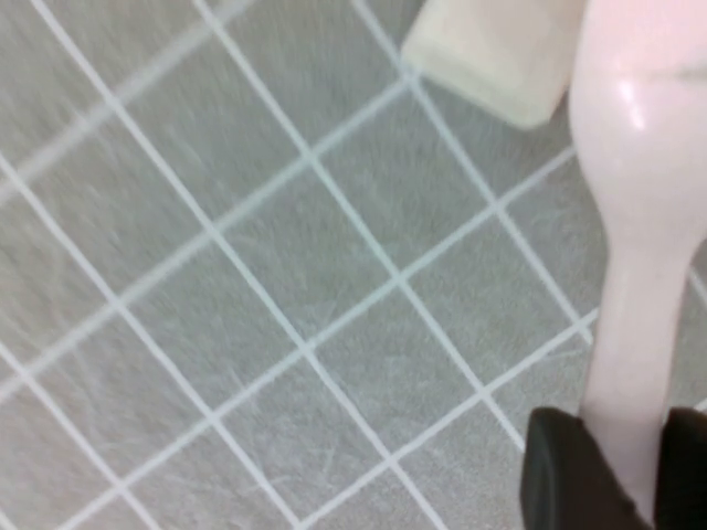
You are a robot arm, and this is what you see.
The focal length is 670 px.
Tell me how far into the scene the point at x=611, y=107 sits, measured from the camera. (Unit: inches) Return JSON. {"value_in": 4.1}
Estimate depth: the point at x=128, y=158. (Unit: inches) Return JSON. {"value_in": 8.5}
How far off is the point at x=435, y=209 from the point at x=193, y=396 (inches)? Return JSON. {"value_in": 4.1}
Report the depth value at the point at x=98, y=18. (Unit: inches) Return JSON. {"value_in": 8.2}
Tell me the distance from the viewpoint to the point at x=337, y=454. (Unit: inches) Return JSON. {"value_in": 9.1}
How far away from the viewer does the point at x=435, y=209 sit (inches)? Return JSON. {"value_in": 8.7}
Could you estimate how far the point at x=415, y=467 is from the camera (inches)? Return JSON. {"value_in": 9.2}
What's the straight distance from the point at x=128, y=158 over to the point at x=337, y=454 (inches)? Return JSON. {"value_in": 4.7}
